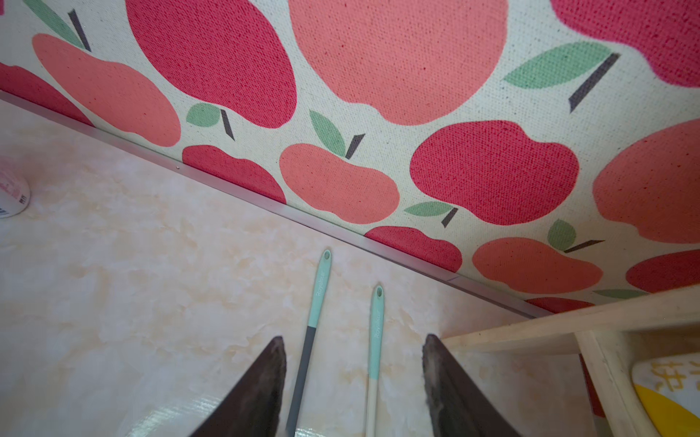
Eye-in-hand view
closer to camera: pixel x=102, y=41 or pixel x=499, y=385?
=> For pixel x=102, y=41 versus pixel x=499, y=385, closer to the camera is pixel x=102, y=41.
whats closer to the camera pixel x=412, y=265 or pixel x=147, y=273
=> Comparing pixel x=412, y=265 with pixel x=147, y=273, the nearer to the camera is pixel x=147, y=273.
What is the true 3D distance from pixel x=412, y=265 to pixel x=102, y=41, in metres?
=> The real-world distance between pixel x=412, y=265 and pixel x=102, y=41 is approximately 0.510 meters.
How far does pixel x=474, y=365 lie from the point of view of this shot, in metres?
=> From the viewpoint of this photo, pixel x=474, y=365 is 0.369 meters away.
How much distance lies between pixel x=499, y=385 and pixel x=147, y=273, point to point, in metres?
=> The actual distance between pixel x=499, y=385 and pixel x=147, y=273 is close to 0.511 meters.
